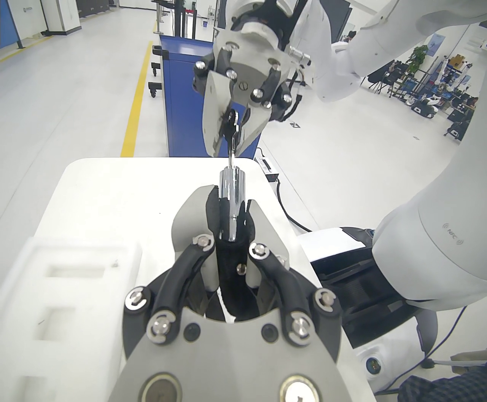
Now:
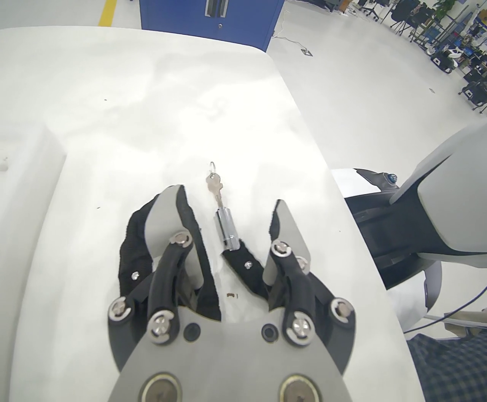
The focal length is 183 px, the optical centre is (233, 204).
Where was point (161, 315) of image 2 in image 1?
on the gripper
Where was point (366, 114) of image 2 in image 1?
[355, 169]
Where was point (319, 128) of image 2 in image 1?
[312, 187]
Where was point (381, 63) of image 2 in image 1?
[363, 122]
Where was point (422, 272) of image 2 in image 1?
[413, 318]
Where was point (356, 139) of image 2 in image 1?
[348, 192]
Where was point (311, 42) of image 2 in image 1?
[299, 116]
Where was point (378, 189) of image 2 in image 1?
[362, 245]
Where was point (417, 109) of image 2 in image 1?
[404, 157]
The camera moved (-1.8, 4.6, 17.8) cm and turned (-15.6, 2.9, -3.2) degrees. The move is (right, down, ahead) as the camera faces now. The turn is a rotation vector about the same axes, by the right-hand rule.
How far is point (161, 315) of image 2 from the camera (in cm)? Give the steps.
In image 1: it moves with the camera, so can't triangulate
Depth by eye ≈ 6.1 cm
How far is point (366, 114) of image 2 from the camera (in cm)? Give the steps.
In image 1: (355, 169)
Lens distortion: too large to triangulate
Depth by eye ≈ 183.7 cm
